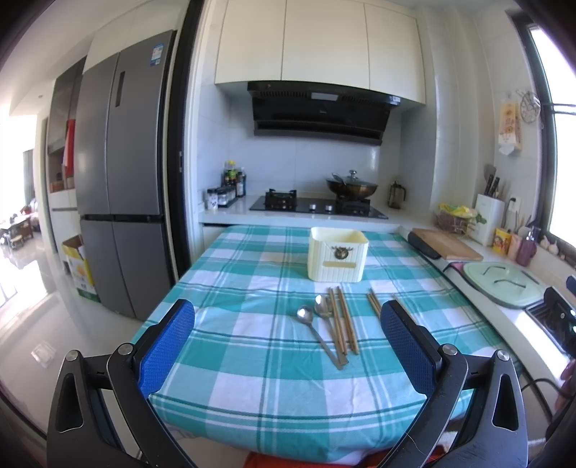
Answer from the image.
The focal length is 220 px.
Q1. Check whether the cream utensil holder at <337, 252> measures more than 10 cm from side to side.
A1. Yes

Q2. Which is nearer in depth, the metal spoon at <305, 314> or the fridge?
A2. metal spoon

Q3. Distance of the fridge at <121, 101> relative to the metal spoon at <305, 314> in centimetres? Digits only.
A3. 137.1

